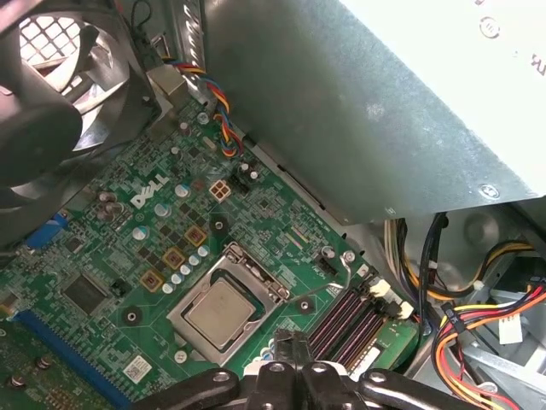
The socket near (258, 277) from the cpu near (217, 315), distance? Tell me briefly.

A string stretched from the socket near (258, 277) to the cpu near (217, 315) would measure 3.3 centimetres.

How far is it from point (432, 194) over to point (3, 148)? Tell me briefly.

The distance of point (432, 194) from point (3, 148) is about 14.4 centimetres.

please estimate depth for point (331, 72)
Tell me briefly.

Point (331, 72) appears at a camera distance of 11.4 centimetres.

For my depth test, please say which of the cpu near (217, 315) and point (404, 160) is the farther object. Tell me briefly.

Of the two, the cpu near (217, 315) and point (404, 160), the farther is the cpu near (217, 315).

